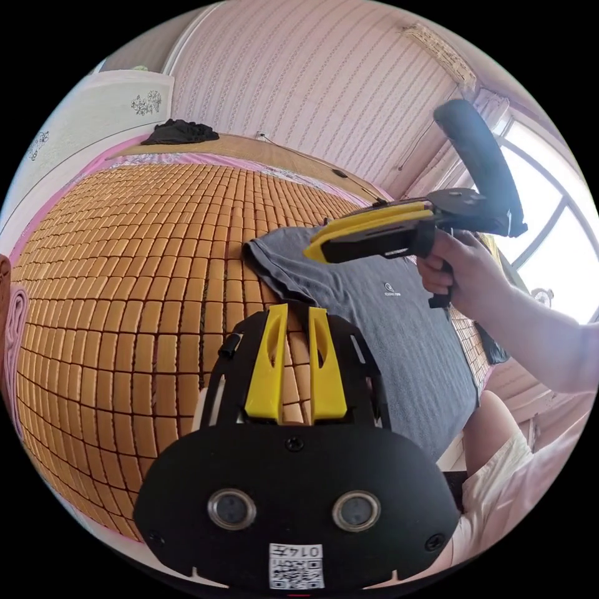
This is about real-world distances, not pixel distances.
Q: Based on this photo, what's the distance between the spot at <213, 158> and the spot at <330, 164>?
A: 111.4 centimeters
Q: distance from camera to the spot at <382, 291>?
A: 32.6 centimeters
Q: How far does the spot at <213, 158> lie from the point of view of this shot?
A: 44.8 centimeters
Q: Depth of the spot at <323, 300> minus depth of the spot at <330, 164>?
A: -92.4 centimeters
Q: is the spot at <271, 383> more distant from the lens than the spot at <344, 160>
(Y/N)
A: N
